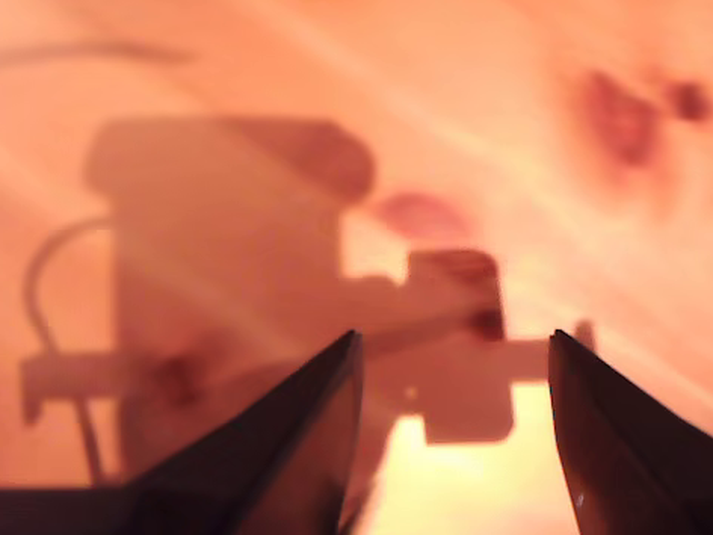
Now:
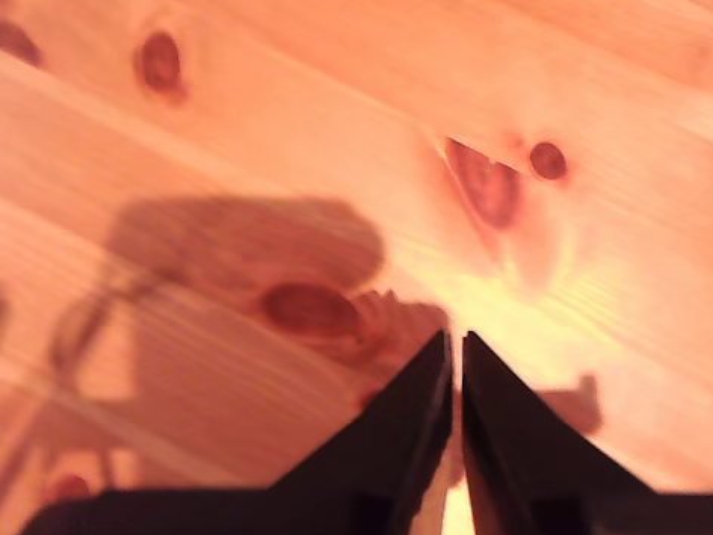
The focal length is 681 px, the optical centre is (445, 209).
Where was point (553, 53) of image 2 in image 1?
out of view
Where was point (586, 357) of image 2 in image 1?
[700, 305]
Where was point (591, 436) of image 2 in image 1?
[694, 380]
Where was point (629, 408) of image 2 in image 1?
out of view
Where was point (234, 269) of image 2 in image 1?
[364, 171]
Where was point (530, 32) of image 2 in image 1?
out of view
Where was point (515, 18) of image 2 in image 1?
out of view
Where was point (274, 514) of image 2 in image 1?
on the gripper
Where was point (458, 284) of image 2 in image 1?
[582, 216]
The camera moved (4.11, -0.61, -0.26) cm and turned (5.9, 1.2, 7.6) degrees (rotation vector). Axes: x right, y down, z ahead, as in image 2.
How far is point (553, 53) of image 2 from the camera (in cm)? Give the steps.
Match in image 1: out of view, so can't triangulate
Depth: about 27.5 cm
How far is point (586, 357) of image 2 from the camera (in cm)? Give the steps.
Match in image 1: (700, 305)
Lens distortion: small
Without the rotation = (700, 305) rotated by (-5.9, -1.2, -7.6) degrees = (703, 342)
Parallax in x = 703 - 586 = 117 px
Pixels from centre = 703 - 445 = 258 px
Depth = (focal length * move right - pixels from centre * move ahead) / parallax = (681 * 4.11 - 258 * (-0.26)) / 117 = (2798.91 - (-67.08)) / 117 = 2865.99 / 117 = 24.5 cm
